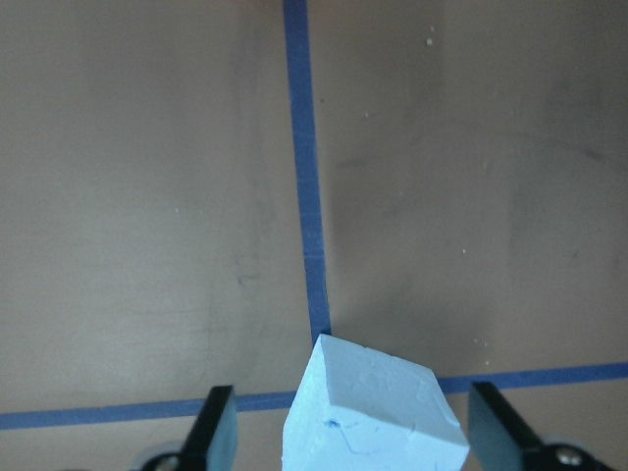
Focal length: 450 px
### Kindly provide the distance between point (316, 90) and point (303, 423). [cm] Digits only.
14.2

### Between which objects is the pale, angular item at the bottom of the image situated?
It is situated between the two dark fingers of the gripper.

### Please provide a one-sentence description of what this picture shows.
A pale blue, angular block is positioned between dark gripper fingers above a worn grey-brown surface marked with blue lines.

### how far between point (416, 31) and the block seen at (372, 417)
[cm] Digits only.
15.9

